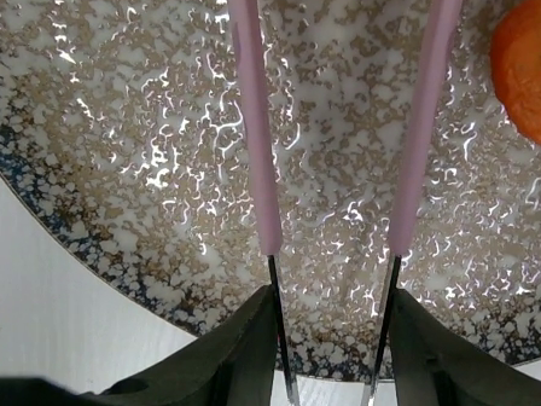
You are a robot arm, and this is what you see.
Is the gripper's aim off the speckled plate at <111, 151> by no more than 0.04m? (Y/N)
N
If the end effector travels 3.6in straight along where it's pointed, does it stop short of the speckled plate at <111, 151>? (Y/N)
N
